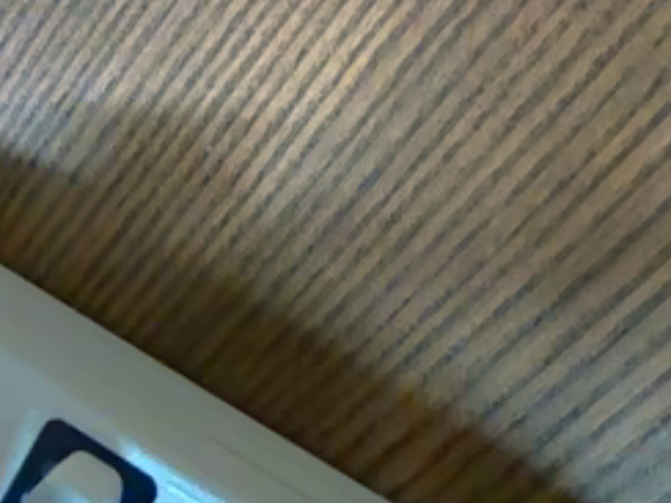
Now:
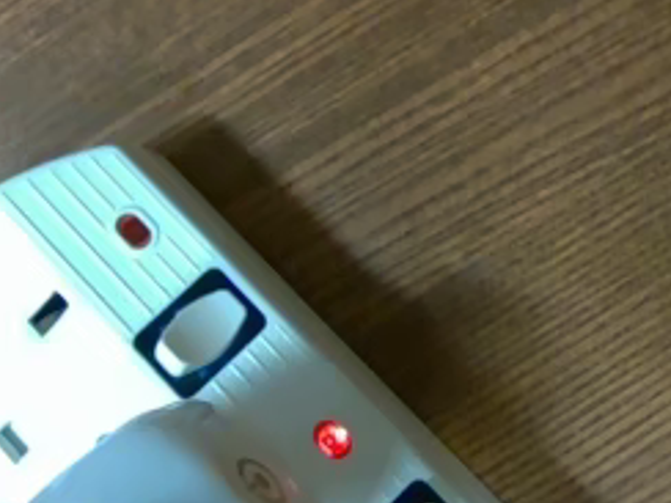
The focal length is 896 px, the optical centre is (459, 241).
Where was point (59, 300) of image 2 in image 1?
out of view
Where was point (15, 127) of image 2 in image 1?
out of view
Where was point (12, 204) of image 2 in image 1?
out of view
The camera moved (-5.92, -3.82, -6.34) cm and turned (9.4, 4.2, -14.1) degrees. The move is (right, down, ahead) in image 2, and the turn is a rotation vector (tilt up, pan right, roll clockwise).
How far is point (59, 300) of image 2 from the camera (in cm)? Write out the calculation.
In image 1: out of view, so can't triangulate
Depth by eye ~ 16.3 cm
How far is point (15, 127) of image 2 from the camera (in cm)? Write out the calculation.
In image 1: out of view, so can't triangulate
Depth by eye ~ 19.4 cm
